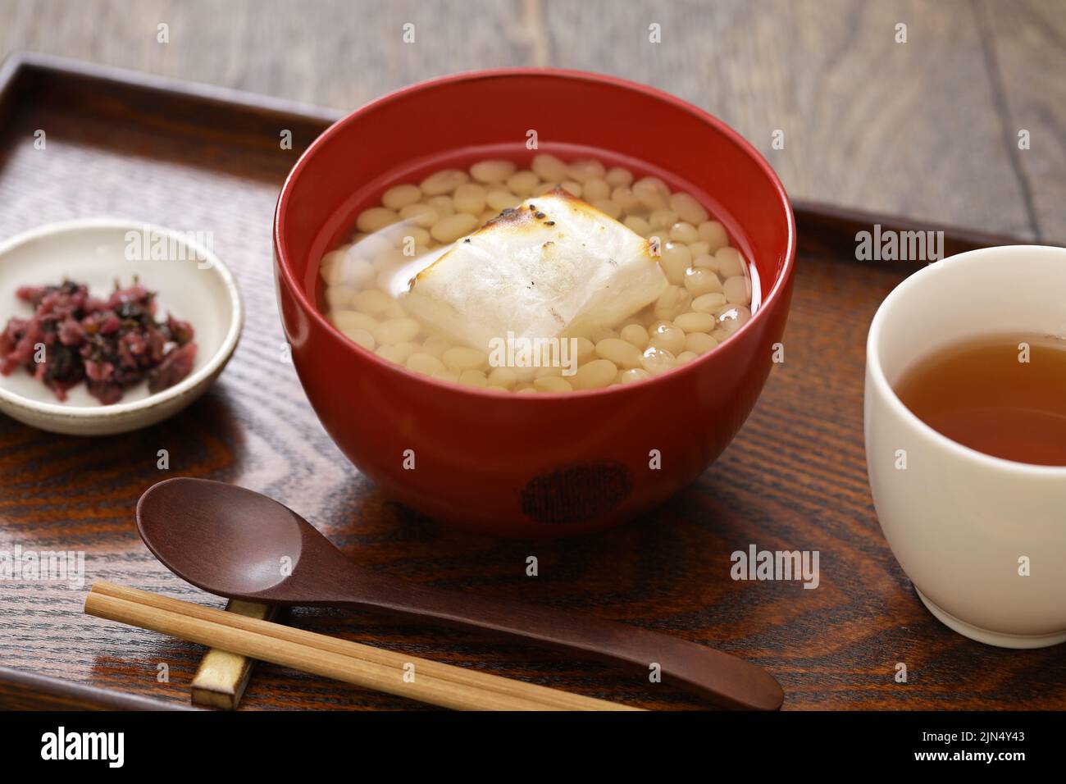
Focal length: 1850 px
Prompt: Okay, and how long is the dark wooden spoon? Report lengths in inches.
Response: 6.3 inches

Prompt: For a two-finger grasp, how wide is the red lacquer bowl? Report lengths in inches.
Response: 4.8 inches

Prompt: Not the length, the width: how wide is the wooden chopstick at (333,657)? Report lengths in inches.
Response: 0.3 inches

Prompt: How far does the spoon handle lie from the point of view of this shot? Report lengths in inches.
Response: 17.1 inches

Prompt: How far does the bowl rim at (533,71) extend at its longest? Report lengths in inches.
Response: 5.2 inches

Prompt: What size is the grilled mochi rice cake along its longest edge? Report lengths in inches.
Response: 2.5 inches

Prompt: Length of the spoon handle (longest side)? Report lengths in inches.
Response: 4.1 inches

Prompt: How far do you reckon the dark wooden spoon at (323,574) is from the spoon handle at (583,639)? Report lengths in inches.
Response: 2.6 inches

